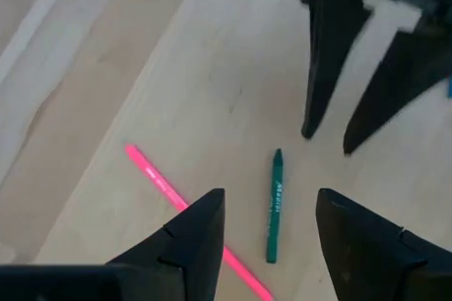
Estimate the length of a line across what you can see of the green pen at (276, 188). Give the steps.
True size ≈ 8.9 cm
Opposite edges: (271, 263), (279, 148)
Size in the image = √((279 - 271)² + (263 - 148)²) = 115 px
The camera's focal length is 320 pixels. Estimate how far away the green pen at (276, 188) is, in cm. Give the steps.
Depth = focal length × true size / size in the image = 320 × 8.9 / 115 = 24.8 cm
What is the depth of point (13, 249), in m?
0.228
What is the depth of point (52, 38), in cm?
23.4
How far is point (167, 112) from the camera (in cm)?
24.3
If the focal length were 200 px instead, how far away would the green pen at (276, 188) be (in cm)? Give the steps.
Depth = focal length × true size / size in the image = 200 × 8.9 / 115 = 15.5 cm
